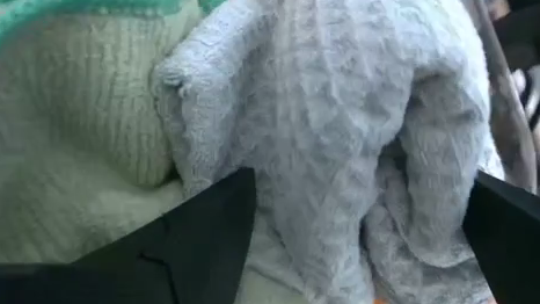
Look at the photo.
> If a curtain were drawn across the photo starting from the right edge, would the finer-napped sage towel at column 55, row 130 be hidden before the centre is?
No.
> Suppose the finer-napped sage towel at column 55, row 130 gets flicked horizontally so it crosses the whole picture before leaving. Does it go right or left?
Right.
